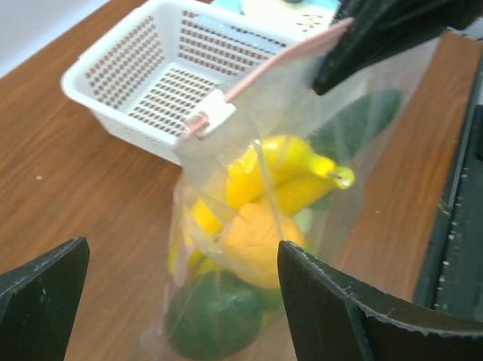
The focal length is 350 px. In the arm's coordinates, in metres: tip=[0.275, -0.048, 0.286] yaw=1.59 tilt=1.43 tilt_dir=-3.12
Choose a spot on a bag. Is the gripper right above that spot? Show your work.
Bag: pixel (278, 157)
Where the gripper would land: (196, 354)
Gap right in the picture ≈ 0.051 m
Gap up in the picture ≈ 0.063 m
Picture right, in the arm's axes = (cos(yaw), sin(yaw)) = (cos(1.59), sin(1.59)) = (-0.019, 1.000)
Picture up, in the arm's axes = (-sin(yaw), cos(yaw)) = (-1.000, -0.019)
Move = gap right · picture right + gap up · picture up = 0.051 · (-0.019, 1.000) + 0.063 · (-1.000, -0.019) = (-0.064, 0.050) m
New position = tip + move = (0.275, -0.048) + (-0.064, 0.050) = (0.211, 0.002) m
Distance to move = √((-0.064)² + 0.050²) = 0.081 m
Lined up (within 0.02 m)? 0.081 ≥ 0.02, so no
